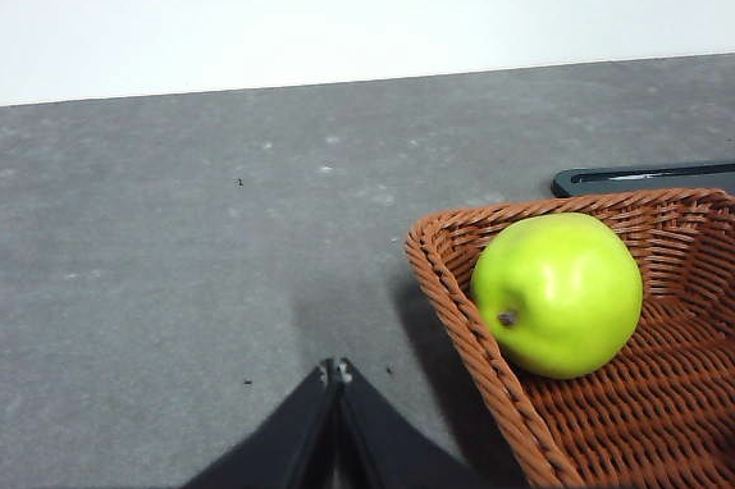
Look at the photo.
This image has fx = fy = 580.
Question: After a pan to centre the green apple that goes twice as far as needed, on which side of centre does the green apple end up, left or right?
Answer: left

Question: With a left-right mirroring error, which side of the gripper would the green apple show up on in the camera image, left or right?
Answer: left

